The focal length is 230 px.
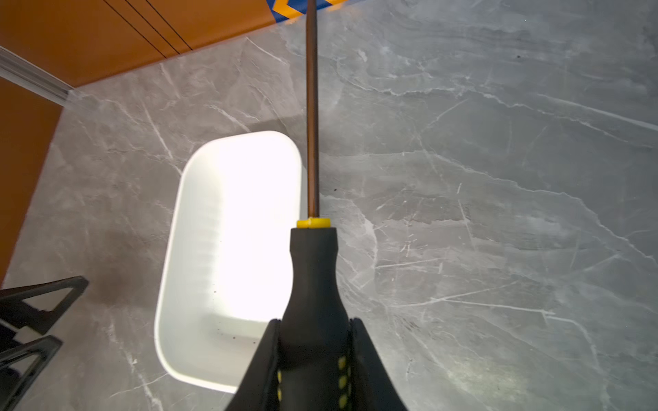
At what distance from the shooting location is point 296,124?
0.340 m

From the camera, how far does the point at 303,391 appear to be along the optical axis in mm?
63

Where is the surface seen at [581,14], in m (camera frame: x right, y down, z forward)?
(0.292, -0.195, 0.259)

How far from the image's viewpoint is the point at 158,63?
49.8 cm

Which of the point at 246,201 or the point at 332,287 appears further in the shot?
the point at 246,201

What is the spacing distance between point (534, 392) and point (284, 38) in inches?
20.45

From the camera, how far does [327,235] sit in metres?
0.087

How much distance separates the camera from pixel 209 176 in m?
0.323

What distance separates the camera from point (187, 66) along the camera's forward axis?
1.510ft

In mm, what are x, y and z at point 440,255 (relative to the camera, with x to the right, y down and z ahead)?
(124, 54, 241)

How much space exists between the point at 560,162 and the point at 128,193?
62.2cm

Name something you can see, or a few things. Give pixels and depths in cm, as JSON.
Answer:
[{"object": "white bin", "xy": [220, 227], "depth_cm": 32.8}]

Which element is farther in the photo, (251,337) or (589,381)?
(251,337)

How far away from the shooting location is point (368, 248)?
0.871 ft

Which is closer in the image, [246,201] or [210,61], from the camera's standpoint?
[246,201]

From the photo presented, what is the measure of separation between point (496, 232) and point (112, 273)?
0.552 metres

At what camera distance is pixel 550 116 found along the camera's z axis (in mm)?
242

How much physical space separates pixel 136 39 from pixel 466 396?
29.71 inches
